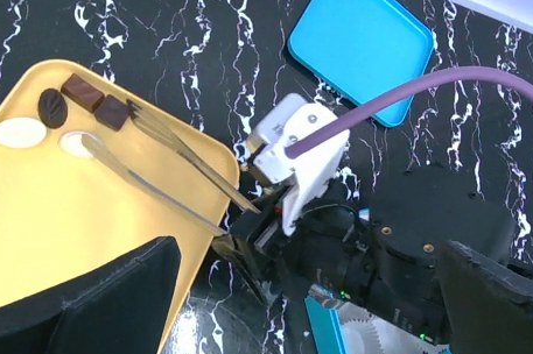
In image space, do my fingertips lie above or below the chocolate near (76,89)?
Below

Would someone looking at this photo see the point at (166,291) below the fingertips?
Yes

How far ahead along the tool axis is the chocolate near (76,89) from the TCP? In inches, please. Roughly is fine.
10

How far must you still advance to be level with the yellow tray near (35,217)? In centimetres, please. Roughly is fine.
16

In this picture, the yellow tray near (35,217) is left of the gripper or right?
left

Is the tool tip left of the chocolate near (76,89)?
No

